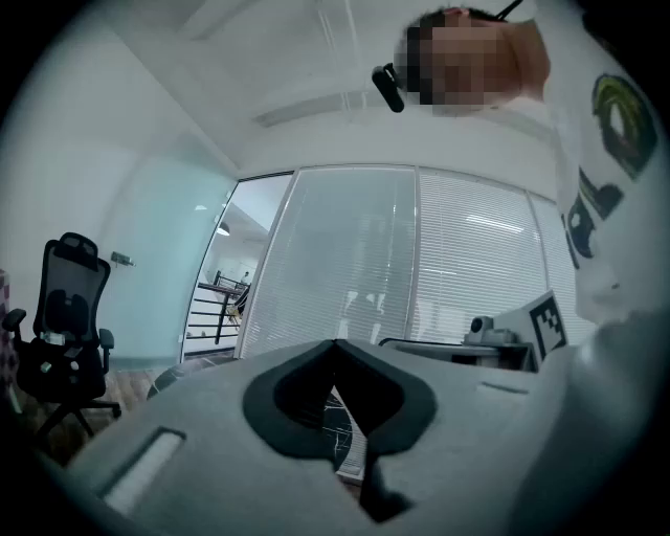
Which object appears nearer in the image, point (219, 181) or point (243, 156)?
point (219, 181)

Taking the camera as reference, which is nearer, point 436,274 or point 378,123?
point 436,274

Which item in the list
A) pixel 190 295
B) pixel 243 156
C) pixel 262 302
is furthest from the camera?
pixel 243 156

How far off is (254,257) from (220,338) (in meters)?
1.510

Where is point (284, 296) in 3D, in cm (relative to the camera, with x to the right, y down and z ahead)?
(-36.1, 21.8, 107.8)

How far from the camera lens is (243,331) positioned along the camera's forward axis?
1.057 meters

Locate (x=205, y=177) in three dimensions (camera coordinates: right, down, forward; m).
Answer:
(-1.402, -0.963, 1.292)

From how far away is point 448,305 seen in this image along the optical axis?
80.1 cm

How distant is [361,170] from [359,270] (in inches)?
36.51

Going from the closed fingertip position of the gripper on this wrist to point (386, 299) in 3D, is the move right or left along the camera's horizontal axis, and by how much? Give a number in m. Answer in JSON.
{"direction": "right", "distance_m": 0.301}

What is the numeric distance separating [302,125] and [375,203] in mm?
1712

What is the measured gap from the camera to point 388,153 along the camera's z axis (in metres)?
1.144

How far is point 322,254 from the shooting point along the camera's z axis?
3.621 ft

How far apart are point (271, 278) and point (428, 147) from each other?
1.673 meters

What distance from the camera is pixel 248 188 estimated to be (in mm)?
1805

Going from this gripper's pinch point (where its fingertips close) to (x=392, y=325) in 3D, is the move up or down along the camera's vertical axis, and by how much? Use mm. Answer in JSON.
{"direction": "down", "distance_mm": 290}

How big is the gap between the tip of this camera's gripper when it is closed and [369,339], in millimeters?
864

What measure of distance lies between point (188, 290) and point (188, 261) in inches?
12.58

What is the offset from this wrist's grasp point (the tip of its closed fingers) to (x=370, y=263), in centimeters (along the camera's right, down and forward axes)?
(21.7, -7.2, 89.4)

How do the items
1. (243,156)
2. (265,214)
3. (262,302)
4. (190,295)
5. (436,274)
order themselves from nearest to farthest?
(436,274) < (262,302) < (190,295) < (243,156) < (265,214)

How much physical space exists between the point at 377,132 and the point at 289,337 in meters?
1.860

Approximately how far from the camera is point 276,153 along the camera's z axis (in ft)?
5.221

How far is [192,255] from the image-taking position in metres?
1.337

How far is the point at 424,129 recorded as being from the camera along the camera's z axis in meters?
0.984

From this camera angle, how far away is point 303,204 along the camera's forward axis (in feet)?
4.261

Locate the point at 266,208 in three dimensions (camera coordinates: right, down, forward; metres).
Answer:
(-1.082, -0.904, 2.294)

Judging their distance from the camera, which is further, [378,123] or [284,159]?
[284,159]
